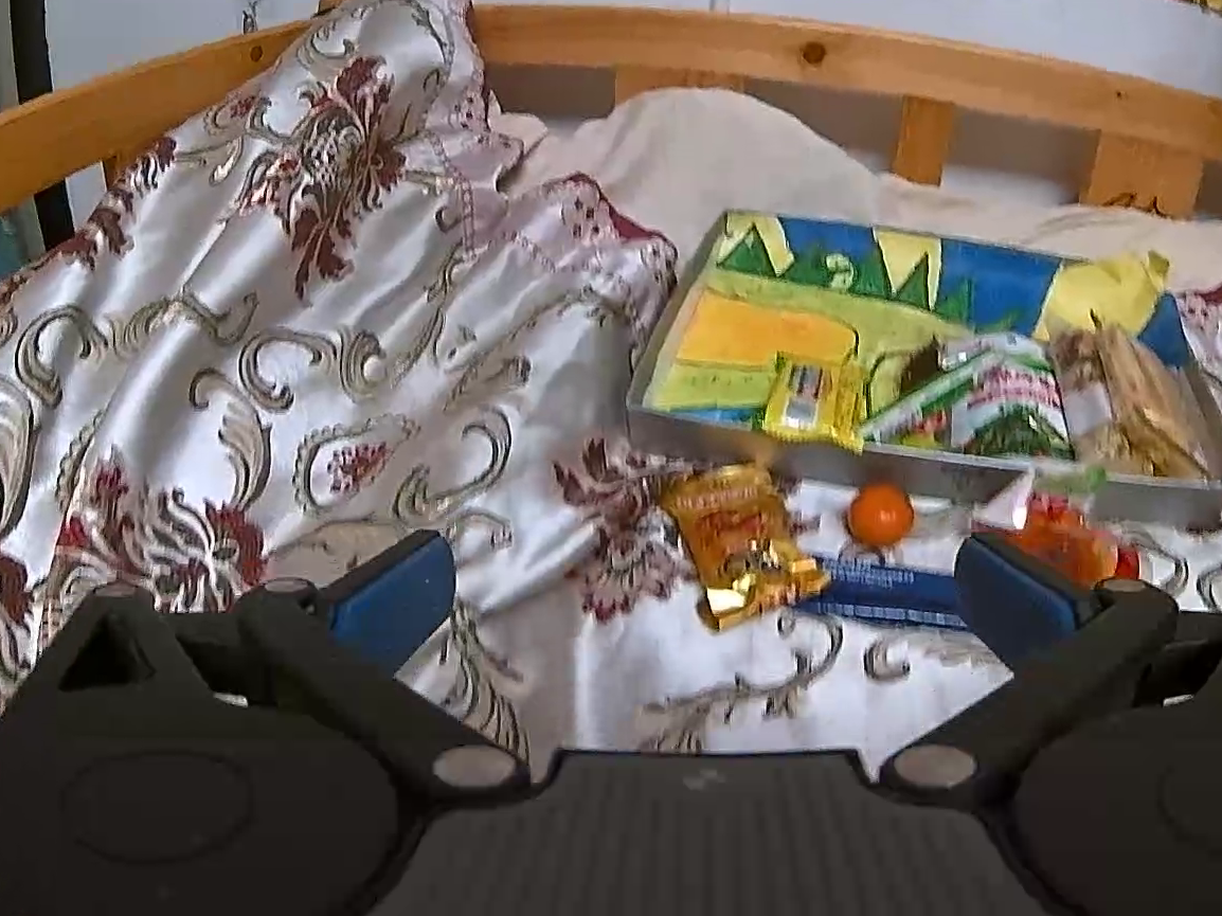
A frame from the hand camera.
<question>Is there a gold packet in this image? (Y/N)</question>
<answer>Y</answer>
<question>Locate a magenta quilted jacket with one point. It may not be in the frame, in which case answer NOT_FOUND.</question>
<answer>NOT_FOUND</answer>
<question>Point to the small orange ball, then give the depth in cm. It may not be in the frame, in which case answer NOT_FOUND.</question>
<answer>(880, 515), 38.3 centimetres</answer>
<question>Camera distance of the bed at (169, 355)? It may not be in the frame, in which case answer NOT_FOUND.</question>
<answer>approx. 29.1 centimetres</answer>
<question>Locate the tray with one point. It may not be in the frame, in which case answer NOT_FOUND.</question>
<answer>(912, 466)</answer>
